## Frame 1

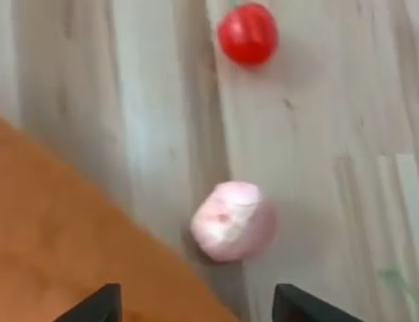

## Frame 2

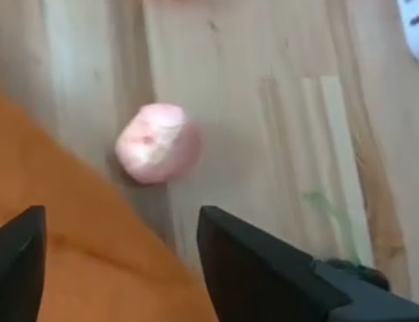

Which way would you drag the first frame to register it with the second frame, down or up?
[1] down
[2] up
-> [2] up
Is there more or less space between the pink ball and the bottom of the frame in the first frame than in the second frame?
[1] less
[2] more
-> [1] less
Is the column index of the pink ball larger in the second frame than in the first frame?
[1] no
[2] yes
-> [1] no
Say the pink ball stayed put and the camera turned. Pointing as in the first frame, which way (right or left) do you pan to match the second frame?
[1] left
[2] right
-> [2] right
